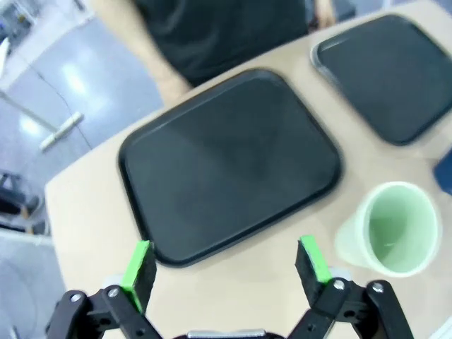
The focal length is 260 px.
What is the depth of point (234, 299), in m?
0.344
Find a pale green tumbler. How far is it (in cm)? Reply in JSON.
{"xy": [391, 236], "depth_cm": 27.4}
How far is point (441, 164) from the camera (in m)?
0.306
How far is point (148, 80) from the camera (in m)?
1.723
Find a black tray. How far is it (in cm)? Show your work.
Position in the image: (237, 157)
Opposite edges: (134, 213), (312, 118)
Size in the image = √((312 - 134)² + (213 - 118)²) = 202 px
Actual size ≈ 33.9 cm
Distance = focal length · actual size / size in the image = 260 · 33.9 / 202 = 43.6 cm
